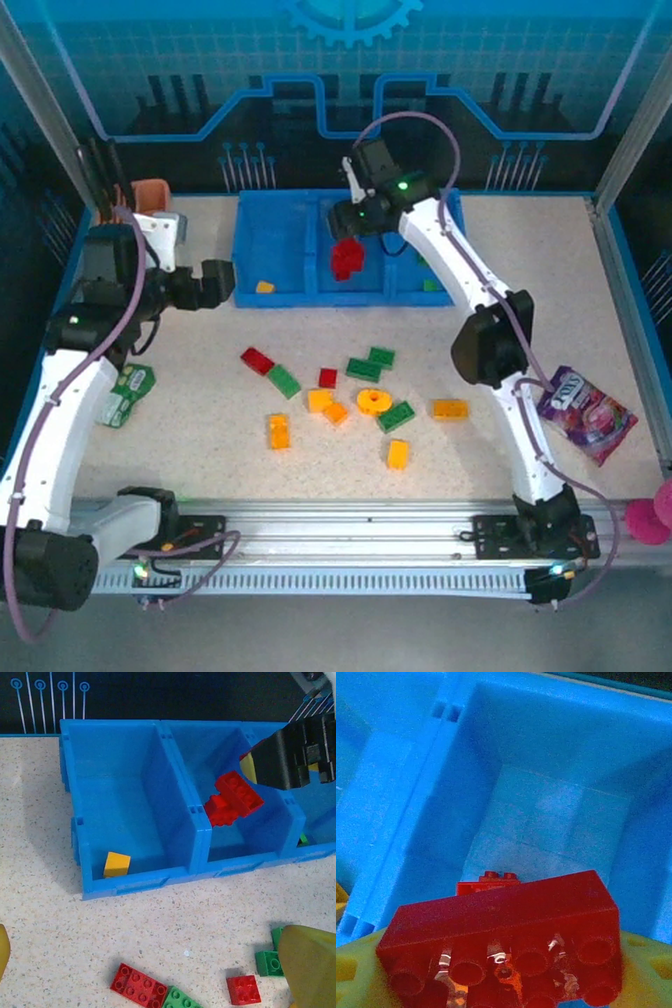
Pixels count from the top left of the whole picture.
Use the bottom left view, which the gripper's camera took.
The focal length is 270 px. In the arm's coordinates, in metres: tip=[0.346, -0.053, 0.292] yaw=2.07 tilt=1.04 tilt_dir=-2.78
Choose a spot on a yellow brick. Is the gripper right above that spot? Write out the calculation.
Yellow brick: at (117, 863)
Where the gripper would land: (91, 986)
Error right in the image ≈ 0.018 m
Error up in the image ≈ 0.151 m
Image right, in the arm's axes = (cos(yaw), sin(yaw)) = (cos(2.07), sin(2.07)) = (-0.479, 0.878)
Image up, in the arm's axes = (-sin(yaw), cos(yaw)) = (-0.878, -0.479)
Move = error right · image right + error up · image up = 0.018 · (-0.479, 0.878) + 0.151 · (-0.878, -0.479) = (-0.141, -0.057) m
Goal = tip + move = (0.346, -0.053) + (-0.141, -0.057) = (0.205, -0.110) m
Length of the move = √((-0.141)² + (-0.057)²) = 0.152 m
Lined up (within 0.02 m)? 0.152 ≥ 0.02, so no
